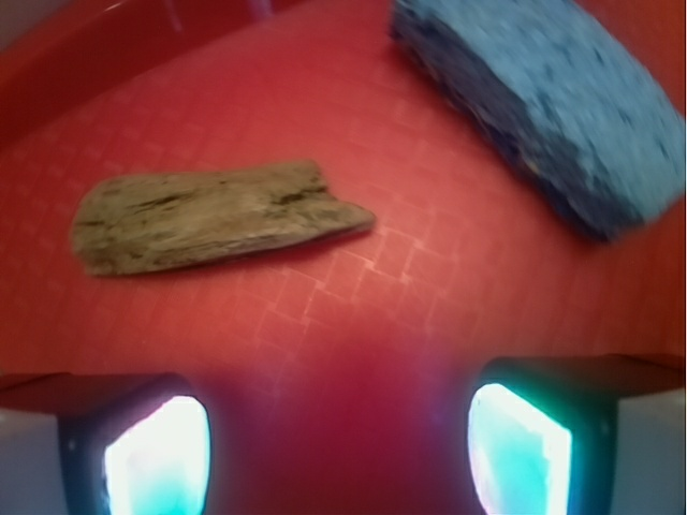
**Checking: how far is pixel column 312, row 40 from my camera right now?**
The distance from the camera to pixel column 312, row 40 is 9.3 centimeters.

**Checking: how far is the wood chip located at column 214, row 216 from my camera right now?**
The distance from the camera to the wood chip located at column 214, row 216 is 7.6 centimeters.

**Checking: how far is pixel column 217, row 117 from my camera right now?**
The distance from the camera to pixel column 217, row 117 is 9.2 centimeters.

**Checking: how far is pixel column 195, row 115 from my camera right now?**
The distance from the camera to pixel column 195, row 115 is 9.3 centimeters.

**Checking: how far is pixel column 317, row 152 from my camera right now?**
The distance from the camera to pixel column 317, row 152 is 8.8 centimeters.

**Checking: how far is pixel column 541, row 201 from my camera right now?**
The distance from the camera to pixel column 541, row 201 is 8.2 centimeters.

**Please tell me the depth of pixel column 122, row 332 as seen from the camera.**
In camera coordinates, pixel column 122, row 332 has a depth of 8.7 centimeters.

**Tell me how far it is between pixel column 53, row 334 and pixel column 217, row 117.**
The vector from pixel column 53, row 334 to pixel column 217, row 117 has a length of 7.2 centimeters.

